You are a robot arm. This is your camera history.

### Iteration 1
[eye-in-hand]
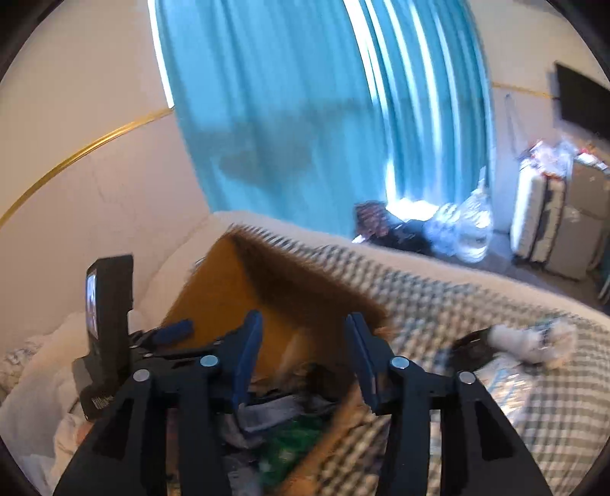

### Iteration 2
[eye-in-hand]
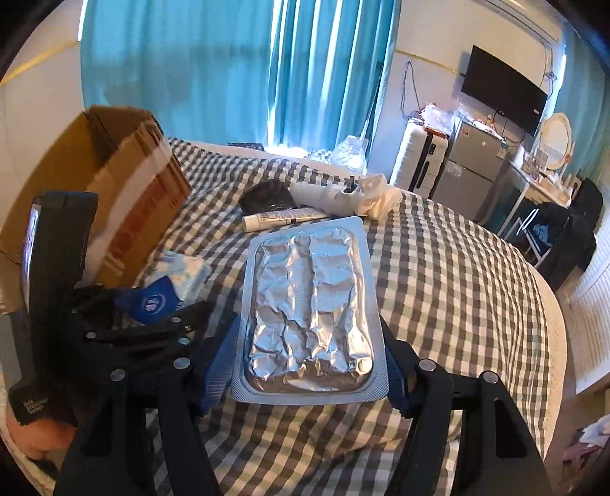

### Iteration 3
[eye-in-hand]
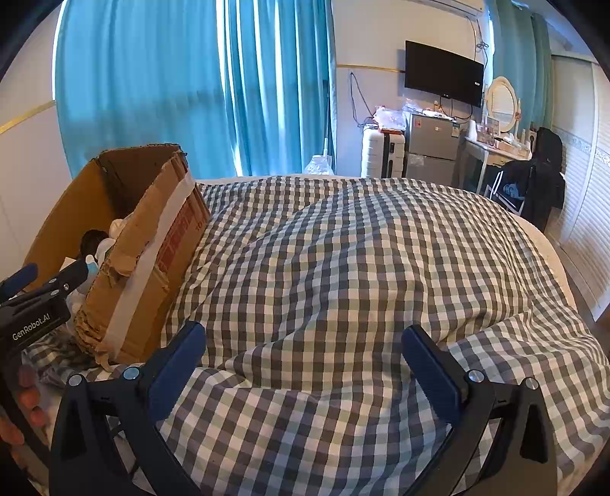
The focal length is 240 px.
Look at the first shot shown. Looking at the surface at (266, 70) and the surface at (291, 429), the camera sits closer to the surface at (291, 429).
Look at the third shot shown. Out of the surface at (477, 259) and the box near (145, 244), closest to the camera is the box near (145, 244).
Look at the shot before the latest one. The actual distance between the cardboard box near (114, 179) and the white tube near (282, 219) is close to 19.6 centimeters.
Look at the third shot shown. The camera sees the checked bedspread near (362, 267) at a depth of 22.8 centimeters.
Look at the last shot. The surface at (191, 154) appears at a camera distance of 131.0 centimeters.
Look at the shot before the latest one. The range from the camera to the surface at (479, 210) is 132.1 centimeters.
